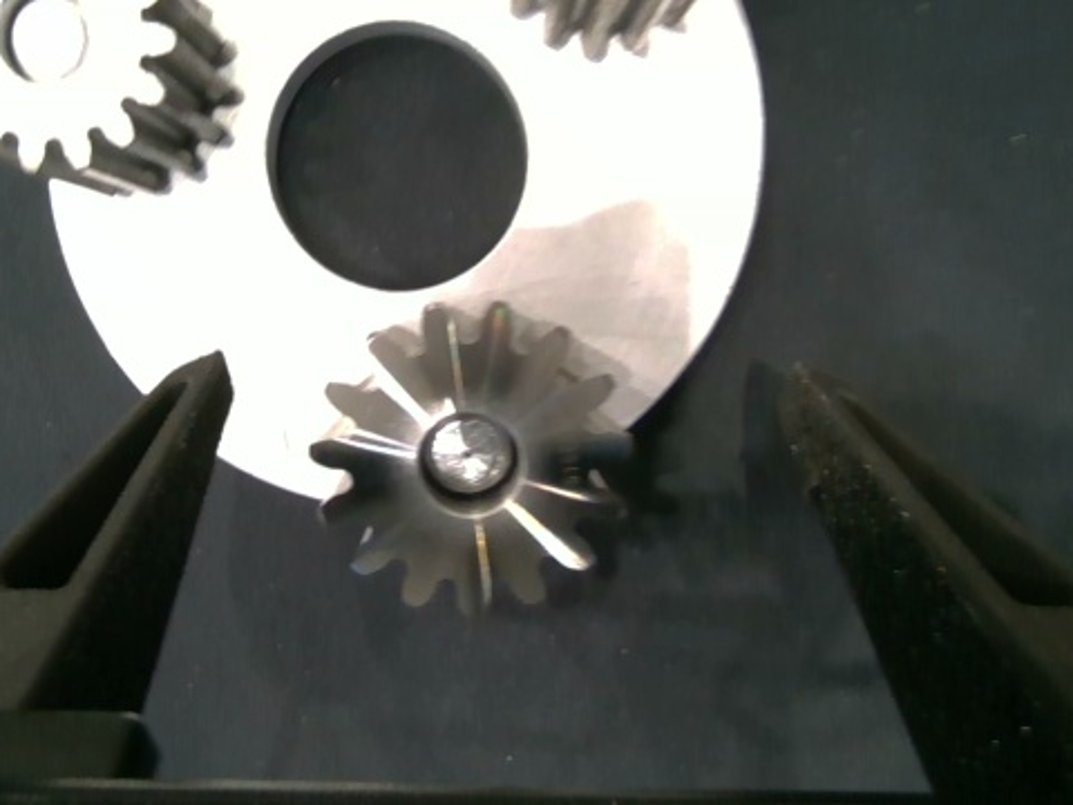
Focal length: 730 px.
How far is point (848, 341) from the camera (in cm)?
15.0
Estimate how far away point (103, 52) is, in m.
0.112
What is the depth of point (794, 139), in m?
0.145
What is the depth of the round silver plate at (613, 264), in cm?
14.5
